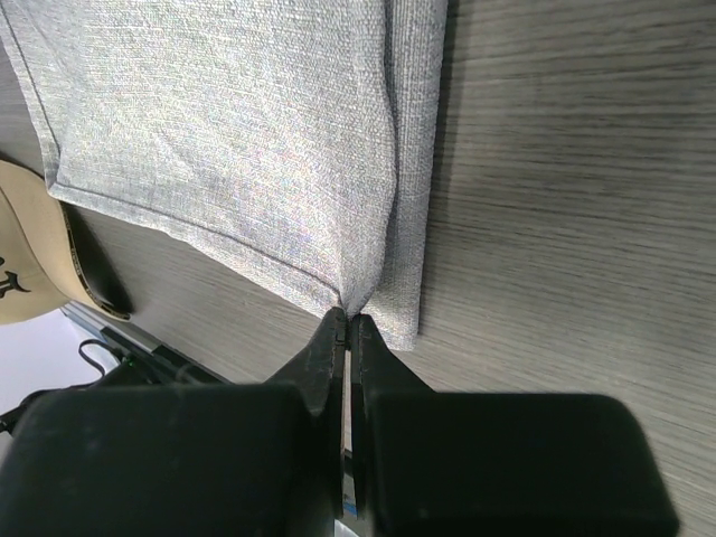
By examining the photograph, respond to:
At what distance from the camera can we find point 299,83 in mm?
130

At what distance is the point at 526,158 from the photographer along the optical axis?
108 millimetres

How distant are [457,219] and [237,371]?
0.267 meters

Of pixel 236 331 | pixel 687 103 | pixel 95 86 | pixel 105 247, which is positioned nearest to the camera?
pixel 687 103

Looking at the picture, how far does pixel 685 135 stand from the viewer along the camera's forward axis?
8.6 cm

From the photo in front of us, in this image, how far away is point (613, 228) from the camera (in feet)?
0.344

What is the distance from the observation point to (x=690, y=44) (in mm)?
78

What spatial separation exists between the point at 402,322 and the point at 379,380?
3.18 inches

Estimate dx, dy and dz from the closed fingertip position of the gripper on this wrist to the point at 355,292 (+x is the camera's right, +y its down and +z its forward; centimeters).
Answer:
(0.1, -0.9, 0.5)

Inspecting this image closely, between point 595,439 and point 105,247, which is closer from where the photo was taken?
point 595,439

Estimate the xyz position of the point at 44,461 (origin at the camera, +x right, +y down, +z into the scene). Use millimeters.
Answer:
(-23, 14, 31)

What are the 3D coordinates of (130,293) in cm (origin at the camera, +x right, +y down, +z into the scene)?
(-21.2, 2.4, 40.2)

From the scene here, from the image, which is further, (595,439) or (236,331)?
(236,331)

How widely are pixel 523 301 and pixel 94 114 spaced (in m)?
0.221

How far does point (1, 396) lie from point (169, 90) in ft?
2.438

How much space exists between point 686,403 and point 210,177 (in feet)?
0.606

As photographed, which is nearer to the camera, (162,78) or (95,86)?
(162,78)

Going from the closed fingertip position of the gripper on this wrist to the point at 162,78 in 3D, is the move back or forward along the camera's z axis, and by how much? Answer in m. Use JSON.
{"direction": "forward", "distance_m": 0.022}

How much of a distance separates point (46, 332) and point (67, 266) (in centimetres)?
44.8

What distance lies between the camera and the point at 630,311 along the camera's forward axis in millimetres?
114

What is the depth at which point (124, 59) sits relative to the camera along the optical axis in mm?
181

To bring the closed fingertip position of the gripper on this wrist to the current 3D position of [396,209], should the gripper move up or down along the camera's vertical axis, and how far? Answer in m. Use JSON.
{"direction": "up", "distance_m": 0.036}

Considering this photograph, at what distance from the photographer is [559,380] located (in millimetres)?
144

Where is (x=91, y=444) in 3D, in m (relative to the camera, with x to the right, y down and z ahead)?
(-0.020, 0.013, 0.032)

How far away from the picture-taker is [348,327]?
12.7cm

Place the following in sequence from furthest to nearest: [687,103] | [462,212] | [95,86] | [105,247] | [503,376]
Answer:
[105,247] → [95,86] → [503,376] → [462,212] → [687,103]

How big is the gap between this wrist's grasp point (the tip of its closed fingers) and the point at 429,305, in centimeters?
3.1
